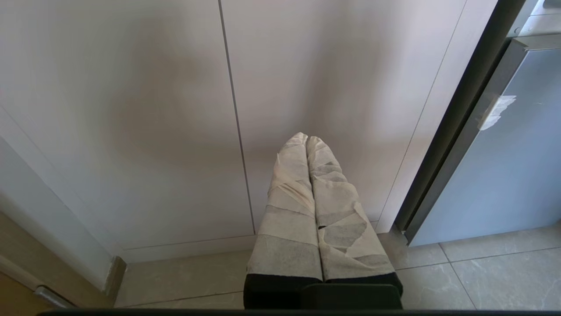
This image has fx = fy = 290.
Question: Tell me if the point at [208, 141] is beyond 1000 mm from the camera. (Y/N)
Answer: N

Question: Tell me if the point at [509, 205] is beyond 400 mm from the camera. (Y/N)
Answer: Y

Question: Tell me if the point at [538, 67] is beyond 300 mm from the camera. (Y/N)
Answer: Y

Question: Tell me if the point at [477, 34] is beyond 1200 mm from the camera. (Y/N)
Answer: N

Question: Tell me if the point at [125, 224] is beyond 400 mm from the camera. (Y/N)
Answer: Y

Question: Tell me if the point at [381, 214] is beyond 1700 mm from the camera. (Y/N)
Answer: N

